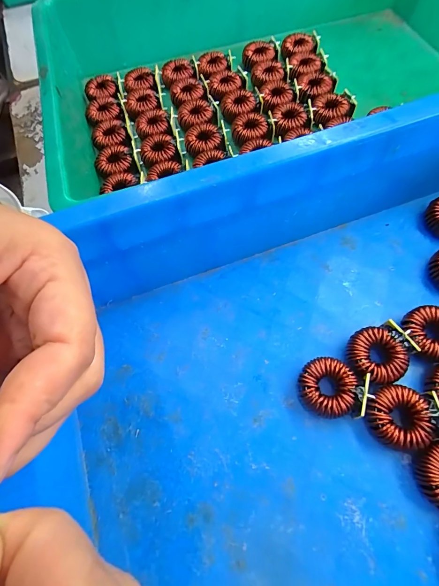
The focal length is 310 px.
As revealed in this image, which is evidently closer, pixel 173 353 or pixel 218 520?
pixel 218 520

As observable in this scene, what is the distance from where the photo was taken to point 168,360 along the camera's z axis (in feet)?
0.734

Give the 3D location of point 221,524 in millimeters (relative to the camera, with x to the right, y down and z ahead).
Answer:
(1, 134, 181)

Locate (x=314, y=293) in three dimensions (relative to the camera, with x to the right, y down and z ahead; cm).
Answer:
(7.3, 0.1, 23.9)

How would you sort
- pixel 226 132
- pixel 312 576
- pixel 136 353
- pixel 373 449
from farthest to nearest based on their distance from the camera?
pixel 226 132 > pixel 136 353 > pixel 373 449 > pixel 312 576

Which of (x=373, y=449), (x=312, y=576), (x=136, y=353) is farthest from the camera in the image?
(x=136, y=353)

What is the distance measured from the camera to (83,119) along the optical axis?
1.056 feet

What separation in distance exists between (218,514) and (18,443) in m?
0.142

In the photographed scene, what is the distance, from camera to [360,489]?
0.604ft

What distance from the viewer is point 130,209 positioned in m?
0.169

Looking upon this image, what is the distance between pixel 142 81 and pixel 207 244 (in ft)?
0.782

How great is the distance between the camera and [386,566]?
0.169 m

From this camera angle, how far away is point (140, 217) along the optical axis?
0.175 m

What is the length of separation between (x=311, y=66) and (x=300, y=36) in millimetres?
55

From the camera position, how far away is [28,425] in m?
0.089

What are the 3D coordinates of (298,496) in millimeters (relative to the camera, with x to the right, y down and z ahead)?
(46, 120, 185)

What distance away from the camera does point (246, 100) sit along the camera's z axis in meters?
0.315

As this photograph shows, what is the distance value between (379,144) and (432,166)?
73 millimetres

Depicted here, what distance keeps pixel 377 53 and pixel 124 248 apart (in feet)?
1.270

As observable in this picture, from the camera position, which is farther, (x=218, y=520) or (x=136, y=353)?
(x=136, y=353)

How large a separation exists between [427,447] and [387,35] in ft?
1.473

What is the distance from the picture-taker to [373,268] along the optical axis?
24.6 cm

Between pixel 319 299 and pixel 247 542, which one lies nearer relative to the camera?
pixel 247 542
